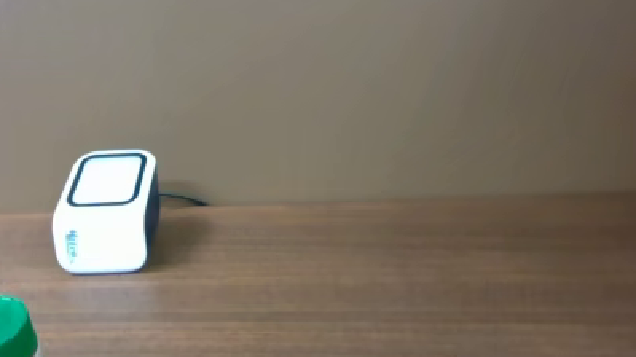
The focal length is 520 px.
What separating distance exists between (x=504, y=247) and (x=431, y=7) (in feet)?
0.864

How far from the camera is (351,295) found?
0.457 meters

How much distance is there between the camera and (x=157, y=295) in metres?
0.455

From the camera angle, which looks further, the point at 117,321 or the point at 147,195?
the point at 147,195

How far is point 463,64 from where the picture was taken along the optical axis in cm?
59.6

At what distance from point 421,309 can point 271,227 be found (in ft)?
0.687

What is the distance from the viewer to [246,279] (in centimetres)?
47.9

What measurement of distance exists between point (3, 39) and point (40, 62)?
0.045m

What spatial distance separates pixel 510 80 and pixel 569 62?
6.5 centimetres

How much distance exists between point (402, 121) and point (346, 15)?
138 mm

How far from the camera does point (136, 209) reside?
0.484 metres

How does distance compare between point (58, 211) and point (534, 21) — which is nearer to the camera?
point (58, 211)

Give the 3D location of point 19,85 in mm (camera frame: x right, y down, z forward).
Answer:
(-342, -107, 570)

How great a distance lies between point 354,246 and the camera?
53.9cm

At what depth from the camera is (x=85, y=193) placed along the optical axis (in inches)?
19.63

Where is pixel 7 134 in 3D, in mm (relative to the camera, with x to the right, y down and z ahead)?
(-372, -53, 591)

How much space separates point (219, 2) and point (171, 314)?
0.330m

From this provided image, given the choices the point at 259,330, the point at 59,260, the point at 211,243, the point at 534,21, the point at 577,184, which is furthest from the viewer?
the point at 577,184

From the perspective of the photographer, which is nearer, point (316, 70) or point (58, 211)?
point (58, 211)

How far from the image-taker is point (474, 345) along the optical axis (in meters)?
0.396

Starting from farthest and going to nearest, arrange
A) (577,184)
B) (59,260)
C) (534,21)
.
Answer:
(577,184)
(534,21)
(59,260)

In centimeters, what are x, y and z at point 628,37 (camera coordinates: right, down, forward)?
(33.6, -15.2, 59.7)

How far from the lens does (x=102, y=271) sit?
489mm
